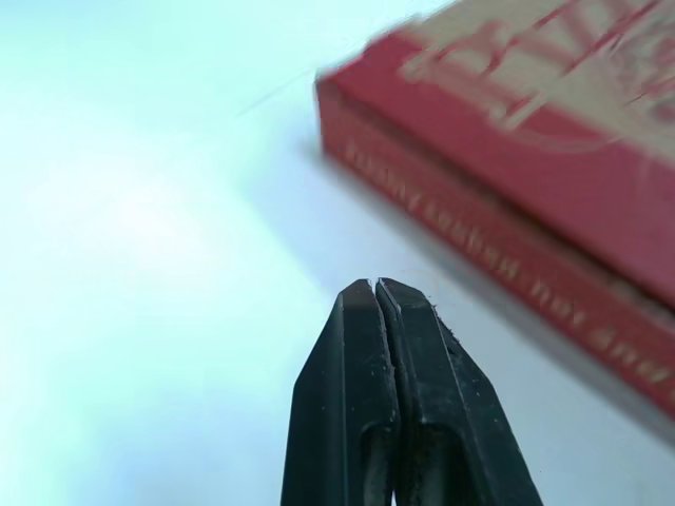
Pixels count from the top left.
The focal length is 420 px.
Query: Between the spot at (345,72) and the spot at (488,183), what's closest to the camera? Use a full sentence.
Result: In the comparison between the spot at (345,72) and the spot at (488,183), the closer to the camera is the spot at (488,183).
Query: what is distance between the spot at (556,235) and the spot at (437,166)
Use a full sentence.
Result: The distance of the spot at (556,235) from the spot at (437,166) is about 0.050 m.
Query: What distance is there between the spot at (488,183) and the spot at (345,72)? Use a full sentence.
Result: The actual distance between the spot at (488,183) and the spot at (345,72) is close to 0.084 m.
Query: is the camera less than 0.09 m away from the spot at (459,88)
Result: no
